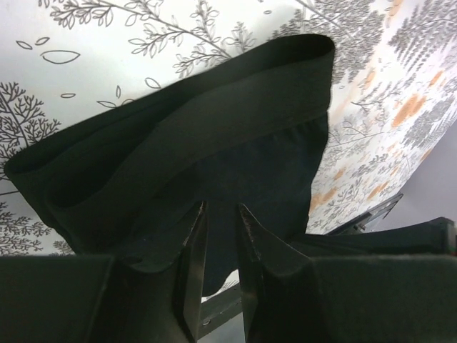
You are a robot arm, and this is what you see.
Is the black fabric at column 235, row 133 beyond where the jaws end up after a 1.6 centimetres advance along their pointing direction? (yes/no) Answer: yes
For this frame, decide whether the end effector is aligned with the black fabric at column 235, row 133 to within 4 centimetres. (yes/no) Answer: yes
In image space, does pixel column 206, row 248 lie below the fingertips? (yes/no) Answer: yes
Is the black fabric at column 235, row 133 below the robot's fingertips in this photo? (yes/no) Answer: no
